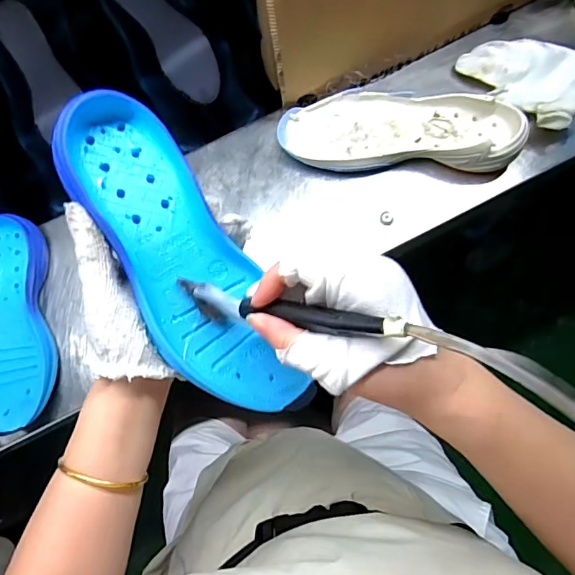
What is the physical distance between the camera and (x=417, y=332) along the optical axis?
0.23m

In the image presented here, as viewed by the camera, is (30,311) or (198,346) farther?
(30,311)

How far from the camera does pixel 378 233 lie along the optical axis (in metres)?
0.58

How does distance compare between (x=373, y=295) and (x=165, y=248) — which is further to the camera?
(x=165, y=248)

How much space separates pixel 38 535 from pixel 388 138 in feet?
1.74

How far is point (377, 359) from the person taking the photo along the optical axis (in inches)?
10.05

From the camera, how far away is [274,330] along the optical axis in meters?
0.28

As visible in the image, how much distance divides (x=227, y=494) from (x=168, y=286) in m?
0.22

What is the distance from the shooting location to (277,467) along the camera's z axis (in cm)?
44.8

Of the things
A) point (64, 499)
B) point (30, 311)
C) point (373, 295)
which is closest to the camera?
point (373, 295)

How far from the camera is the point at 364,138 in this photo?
0.58 meters

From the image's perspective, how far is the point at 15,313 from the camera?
0.55m

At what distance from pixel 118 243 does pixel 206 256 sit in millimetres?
62

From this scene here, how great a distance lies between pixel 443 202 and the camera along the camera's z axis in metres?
0.57

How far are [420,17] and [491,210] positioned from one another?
726 mm

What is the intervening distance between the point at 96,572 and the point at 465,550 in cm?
23.5

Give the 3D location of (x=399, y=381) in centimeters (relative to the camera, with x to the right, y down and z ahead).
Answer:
(6.2, 5.2, 26.1)

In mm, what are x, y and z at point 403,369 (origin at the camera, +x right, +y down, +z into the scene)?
(64, 45, 261)

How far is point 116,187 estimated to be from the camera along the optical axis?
32.4 cm

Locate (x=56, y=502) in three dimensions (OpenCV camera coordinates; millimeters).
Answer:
(-153, 143, 309)

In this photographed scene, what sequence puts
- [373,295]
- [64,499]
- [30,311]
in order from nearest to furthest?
1. [373,295]
2. [64,499]
3. [30,311]

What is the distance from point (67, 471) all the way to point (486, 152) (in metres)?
0.52
